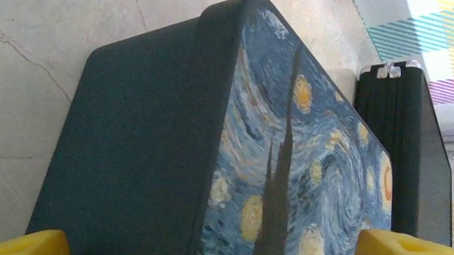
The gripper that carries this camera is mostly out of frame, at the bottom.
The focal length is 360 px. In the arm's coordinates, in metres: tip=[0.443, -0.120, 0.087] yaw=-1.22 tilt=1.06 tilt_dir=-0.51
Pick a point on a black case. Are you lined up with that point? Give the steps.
Black case: pixel (417, 161)
Spot straight below the gripper: (211, 250)
Gap right in the image ≈ 0.307 m
Gap up in the image ≈ 0.027 m
Image right, in the arm's axes = (cos(yaw), sin(yaw)) = (cos(-1.22), sin(-1.22)) = (0.344, -0.939)
Image up, in the arm's axes = (-sin(yaw), cos(yaw)) = (0.939, 0.344)
Move = gap right × image right + gap up × image up = 0.307 × (0.344, -0.939) + 0.027 × (0.939, 0.344) = (0.131, -0.279) m
New position = tip + move = (0.443, -0.120) + (0.131, -0.279) = (0.574, -0.399) m
Distance to move = √(0.131² + (-0.279)²) = 0.308 m
Lined up (within 0.02 m)? 0.308 ≥ 0.02, so no
